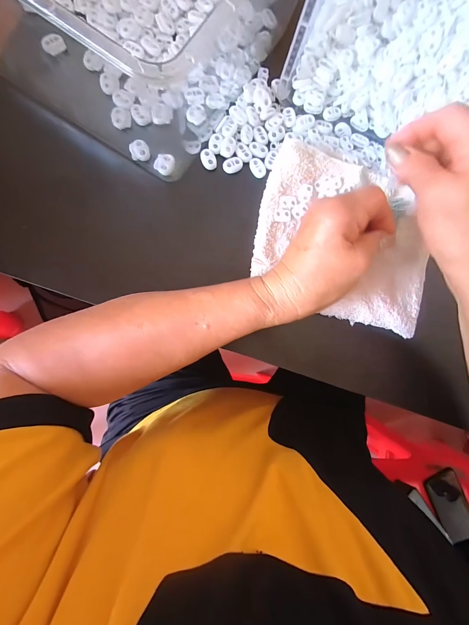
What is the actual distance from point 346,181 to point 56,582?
38.6cm

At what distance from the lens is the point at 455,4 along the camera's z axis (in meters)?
0.269

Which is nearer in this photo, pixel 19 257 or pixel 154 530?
pixel 154 530

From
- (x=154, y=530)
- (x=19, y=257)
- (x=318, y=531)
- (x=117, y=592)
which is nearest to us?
(x=117, y=592)

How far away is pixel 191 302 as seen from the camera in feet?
0.712

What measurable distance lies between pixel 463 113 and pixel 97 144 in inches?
12.54

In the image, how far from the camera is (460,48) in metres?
0.279

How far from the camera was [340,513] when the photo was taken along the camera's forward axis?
0.201 m

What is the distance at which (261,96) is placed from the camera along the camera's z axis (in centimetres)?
29.4

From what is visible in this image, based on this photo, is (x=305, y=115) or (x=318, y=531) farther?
(x=305, y=115)

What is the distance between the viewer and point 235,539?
167mm

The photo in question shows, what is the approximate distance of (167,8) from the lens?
296mm

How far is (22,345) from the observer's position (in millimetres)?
206

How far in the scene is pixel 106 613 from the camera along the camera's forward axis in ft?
0.401

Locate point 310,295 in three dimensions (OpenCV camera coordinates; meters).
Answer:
(0.057, -0.013, 0.203)

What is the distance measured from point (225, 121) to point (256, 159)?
0.170ft

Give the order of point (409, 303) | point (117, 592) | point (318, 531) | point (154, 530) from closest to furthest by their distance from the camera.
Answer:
point (117, 592) → point (154, 530) → point (318, 531) → point (409, 303)

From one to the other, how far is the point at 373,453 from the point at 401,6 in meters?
1.124

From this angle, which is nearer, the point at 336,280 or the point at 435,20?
the point at 336,280

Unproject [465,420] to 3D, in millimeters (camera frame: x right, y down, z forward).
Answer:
(257, 120, 299)

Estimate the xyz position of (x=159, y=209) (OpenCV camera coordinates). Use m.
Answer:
(-0.082, -0.113, 0.292)

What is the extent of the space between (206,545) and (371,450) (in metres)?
1.041

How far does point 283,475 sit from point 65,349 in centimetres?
20.1
